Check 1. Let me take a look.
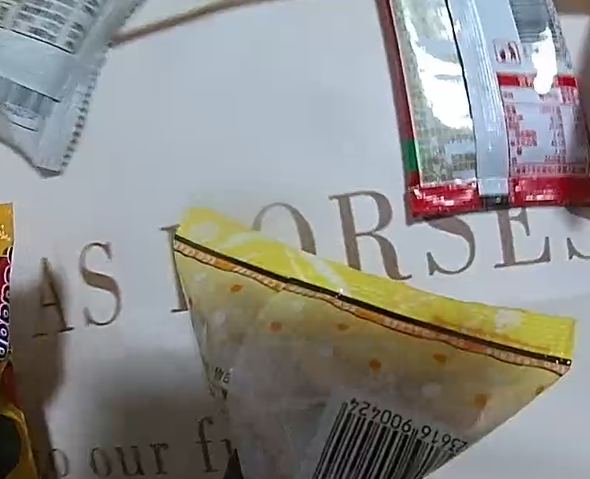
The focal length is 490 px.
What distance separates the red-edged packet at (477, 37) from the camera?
5.1 inches
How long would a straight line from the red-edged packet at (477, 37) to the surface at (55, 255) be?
5.7 inches
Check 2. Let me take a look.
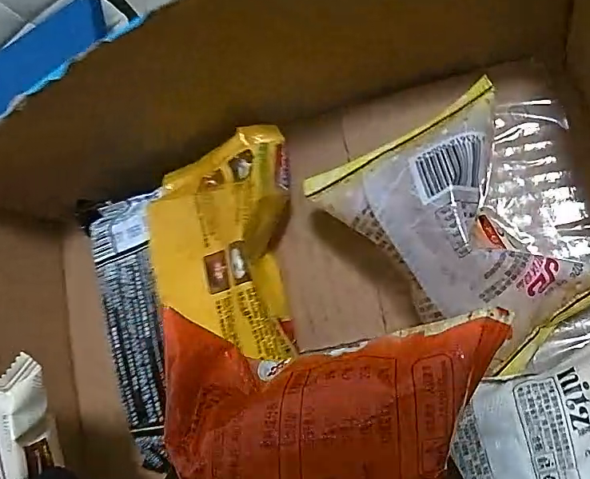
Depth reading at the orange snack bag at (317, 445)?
3.3 inches
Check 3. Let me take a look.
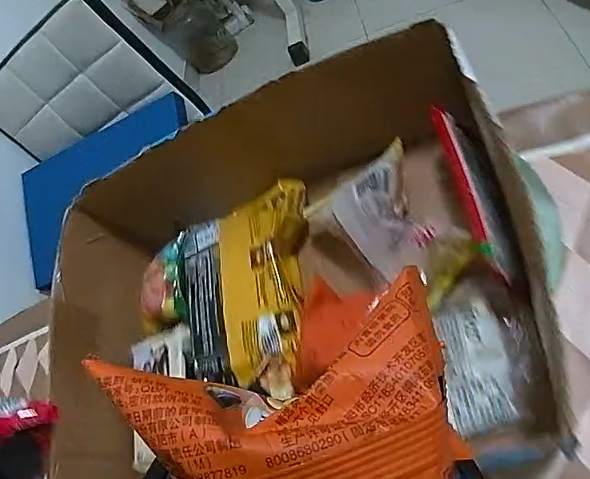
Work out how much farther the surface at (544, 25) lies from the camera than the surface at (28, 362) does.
27.4 inches
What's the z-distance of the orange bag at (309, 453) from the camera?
3.3 inches
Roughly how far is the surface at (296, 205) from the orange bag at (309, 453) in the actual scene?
11.9 inches
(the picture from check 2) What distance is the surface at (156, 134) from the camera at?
8.9 inches
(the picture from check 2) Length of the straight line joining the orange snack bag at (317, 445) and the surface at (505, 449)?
4.3 inches
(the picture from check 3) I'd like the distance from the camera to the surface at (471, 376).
10.1 inches
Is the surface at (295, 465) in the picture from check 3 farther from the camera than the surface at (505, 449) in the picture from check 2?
No
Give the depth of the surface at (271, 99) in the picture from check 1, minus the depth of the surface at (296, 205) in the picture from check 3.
-9.4 inches
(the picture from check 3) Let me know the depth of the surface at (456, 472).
3.7 inches
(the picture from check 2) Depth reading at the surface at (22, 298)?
10.1 inches
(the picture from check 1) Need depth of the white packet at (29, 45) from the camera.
6.1 inches
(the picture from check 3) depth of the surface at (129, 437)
14.4 inches
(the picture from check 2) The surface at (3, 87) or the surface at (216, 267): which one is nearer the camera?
The surface at (216, 267)
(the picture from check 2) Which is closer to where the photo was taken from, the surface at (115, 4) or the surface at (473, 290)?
The surface at (473, 290)
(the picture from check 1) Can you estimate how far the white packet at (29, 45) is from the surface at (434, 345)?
6.8 inches
